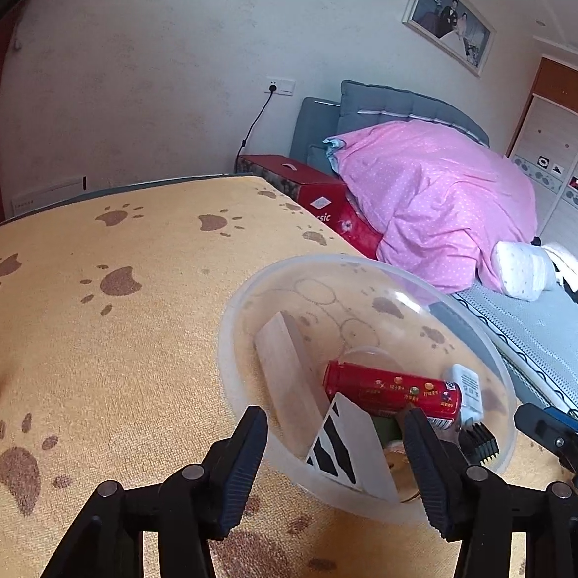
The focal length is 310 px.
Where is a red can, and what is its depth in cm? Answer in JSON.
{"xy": [392, 390], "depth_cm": 18.0}
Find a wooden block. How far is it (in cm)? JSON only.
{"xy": [288, 375], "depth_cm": 17.6}
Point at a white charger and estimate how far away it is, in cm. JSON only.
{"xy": [469, 390], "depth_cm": 21.5}
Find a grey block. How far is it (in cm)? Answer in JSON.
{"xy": [357, 456], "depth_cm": 13.2}
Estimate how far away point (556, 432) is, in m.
0.13
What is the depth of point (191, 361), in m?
0.19
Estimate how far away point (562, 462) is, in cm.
12.6
